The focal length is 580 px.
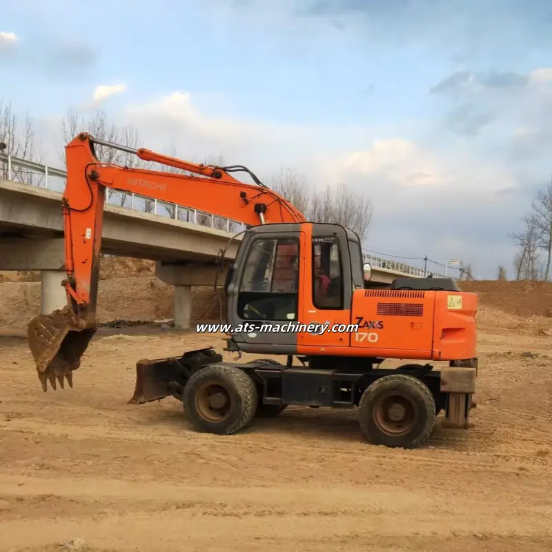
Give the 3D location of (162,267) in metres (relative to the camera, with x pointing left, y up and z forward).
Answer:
(5.71, 0.43, 29.17)

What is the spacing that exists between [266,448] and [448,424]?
225 centimetres

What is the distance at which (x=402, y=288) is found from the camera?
7.86 m

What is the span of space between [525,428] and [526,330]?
19747 millimetres

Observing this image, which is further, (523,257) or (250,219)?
(523,257)

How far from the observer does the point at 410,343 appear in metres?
7.25

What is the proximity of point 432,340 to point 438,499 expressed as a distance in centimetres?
224

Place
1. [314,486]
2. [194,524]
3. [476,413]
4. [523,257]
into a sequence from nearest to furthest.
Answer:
[194,524] < [314,486] < [476,413] < [523,257]

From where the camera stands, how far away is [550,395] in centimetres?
1103

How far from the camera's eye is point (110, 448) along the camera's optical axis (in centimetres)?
693

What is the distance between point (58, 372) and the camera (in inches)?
335

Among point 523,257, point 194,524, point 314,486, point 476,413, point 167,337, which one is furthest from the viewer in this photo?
point 523,257

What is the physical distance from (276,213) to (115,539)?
5100 millimetres

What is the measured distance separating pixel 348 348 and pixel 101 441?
130 inches

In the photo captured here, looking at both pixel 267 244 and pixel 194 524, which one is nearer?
pixel 194 524

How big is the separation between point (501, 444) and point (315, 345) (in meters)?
2.73

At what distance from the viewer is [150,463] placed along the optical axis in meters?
6.41

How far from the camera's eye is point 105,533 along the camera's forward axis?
4.57m

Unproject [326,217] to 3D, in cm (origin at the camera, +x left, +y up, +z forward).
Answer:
(-399, 465, 4625)

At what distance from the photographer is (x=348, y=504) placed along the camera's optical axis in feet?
17.3

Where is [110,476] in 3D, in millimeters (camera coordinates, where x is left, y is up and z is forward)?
(1698, -2060, 5957)

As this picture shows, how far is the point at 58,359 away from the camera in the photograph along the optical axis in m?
8.62
